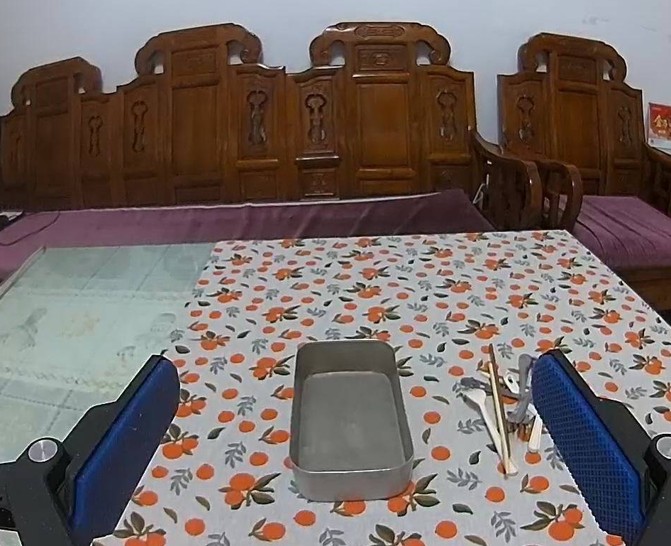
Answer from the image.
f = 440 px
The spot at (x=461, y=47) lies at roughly 146 cm from the camera.
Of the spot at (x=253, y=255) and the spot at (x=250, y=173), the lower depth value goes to the spot at (x=253, y=255).
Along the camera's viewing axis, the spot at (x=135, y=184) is 159 cm out.
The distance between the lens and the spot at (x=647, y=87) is 143 cm.
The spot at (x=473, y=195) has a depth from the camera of 153 cm.
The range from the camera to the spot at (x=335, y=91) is 150 cm.
